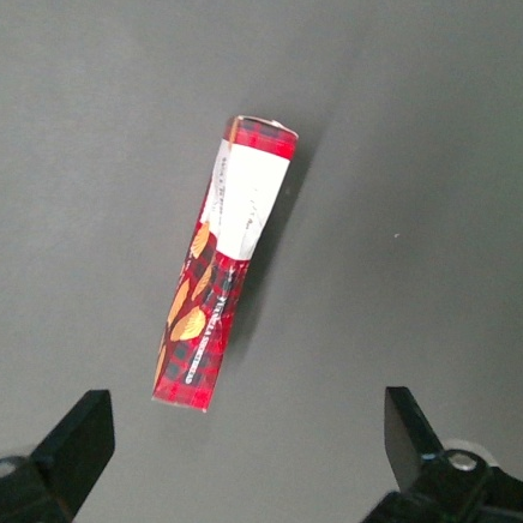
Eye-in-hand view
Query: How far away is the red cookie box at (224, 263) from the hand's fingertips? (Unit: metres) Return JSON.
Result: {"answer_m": 0.16}
